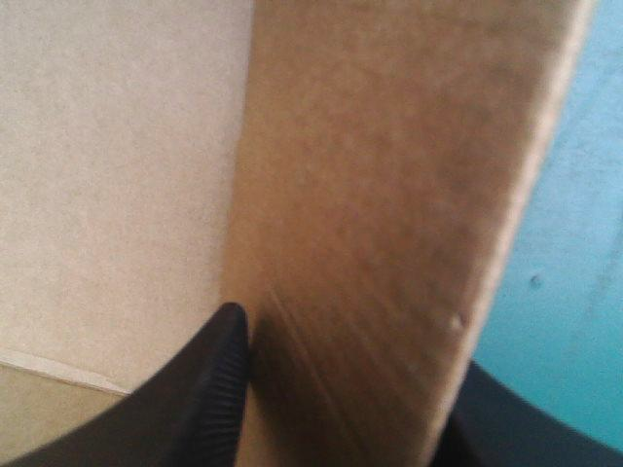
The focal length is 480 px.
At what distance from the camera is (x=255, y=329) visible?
0.443 feet

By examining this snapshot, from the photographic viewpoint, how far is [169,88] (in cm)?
16.3

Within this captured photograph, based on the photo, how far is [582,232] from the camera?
0.16 m

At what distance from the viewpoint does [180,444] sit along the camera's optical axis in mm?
65

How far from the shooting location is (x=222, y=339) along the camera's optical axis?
0.10 meters

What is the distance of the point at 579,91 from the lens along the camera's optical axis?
5.87 inches

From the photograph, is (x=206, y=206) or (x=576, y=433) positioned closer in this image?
(x=576, y=433)

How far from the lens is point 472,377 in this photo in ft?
0.28

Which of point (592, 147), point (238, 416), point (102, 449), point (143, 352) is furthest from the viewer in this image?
point (143, 352)

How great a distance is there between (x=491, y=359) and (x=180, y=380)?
12.9cm

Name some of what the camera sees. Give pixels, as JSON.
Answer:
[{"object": "board", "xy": [389, 195]}]

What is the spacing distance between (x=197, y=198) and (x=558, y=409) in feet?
0.50

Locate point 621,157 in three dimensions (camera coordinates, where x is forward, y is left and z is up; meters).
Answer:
(0.152, -0.097, 0.017)

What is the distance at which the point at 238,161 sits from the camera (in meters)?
0.16

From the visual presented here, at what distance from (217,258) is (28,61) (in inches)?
3.68

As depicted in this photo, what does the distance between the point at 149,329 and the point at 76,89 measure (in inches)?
3.64

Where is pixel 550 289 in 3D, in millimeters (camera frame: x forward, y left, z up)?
(166, -82, -27)

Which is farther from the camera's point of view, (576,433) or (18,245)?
(18,245)
